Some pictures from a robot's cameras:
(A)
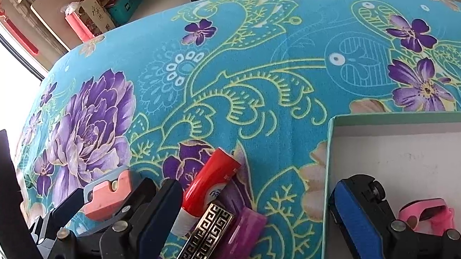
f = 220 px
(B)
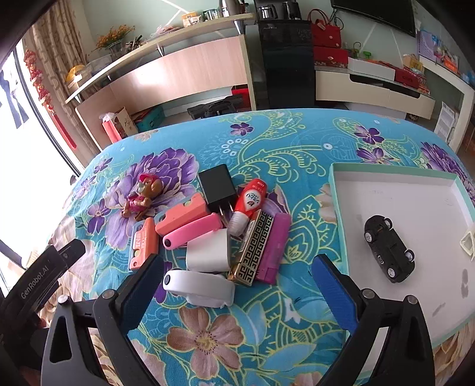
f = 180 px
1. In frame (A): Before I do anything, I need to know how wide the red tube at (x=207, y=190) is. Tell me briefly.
To grasp the red tube at (x=207, y=190), the gripper must open about 1.8 centimetres.
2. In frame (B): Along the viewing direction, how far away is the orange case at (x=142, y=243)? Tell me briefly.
The camera is separated from the orange case at (x=142, y=243) by 18.9 centimetres.
